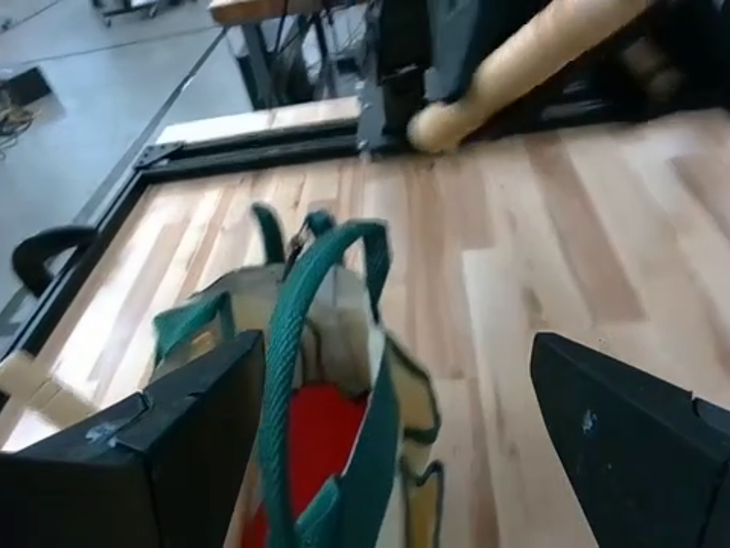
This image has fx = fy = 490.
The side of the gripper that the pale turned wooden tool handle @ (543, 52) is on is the right.
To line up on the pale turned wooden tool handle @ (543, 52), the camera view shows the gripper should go up.
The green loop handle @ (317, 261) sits 7 cm from the gripper's fingertips.
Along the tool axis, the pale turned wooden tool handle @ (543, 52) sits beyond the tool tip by 6 cm.
